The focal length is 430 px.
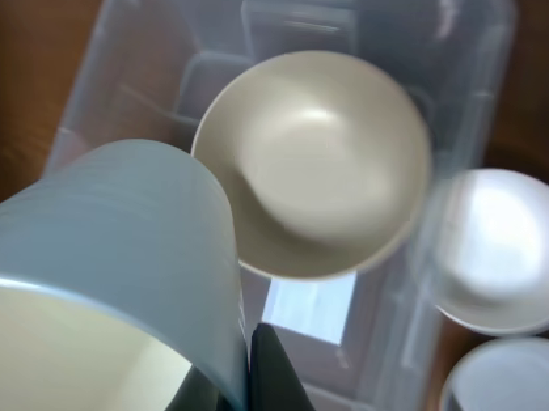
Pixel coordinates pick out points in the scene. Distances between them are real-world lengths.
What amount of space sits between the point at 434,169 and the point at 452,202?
37 mm

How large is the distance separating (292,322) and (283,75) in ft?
0.688

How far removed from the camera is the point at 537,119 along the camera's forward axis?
0.377 m

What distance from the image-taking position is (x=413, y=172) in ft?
0.986

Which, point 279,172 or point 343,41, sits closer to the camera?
point 343,41

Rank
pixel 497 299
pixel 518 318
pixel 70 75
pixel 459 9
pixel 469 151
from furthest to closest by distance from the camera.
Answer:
pixel 70 75 > pixel 497 299 > pixel 518 318 > pixel 459 9 > pixel 469 151

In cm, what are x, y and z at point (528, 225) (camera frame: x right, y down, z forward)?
(19.8, 1.6, 34.8)

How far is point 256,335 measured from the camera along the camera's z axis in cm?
8.8

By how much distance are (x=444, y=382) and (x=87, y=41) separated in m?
0.494

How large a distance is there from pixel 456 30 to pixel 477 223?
159mm

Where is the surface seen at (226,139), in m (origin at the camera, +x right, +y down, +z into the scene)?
(-0.040, -0.054, 0.343)

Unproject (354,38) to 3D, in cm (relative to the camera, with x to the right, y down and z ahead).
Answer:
(5.9, -12.6, 32.6)

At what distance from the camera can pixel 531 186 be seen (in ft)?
1.060

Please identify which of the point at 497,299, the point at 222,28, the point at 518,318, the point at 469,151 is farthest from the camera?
the point at 222,28

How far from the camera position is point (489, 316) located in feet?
1.086

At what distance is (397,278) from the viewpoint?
1.219ft

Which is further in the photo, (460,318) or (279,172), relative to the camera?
(279,172)

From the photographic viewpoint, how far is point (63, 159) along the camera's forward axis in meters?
0.297

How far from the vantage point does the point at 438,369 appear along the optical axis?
35.6cm

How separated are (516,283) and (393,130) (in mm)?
158

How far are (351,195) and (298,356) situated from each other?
147 millimetres

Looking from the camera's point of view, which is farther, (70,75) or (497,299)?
(70,75)

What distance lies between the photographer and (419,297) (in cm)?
25.7
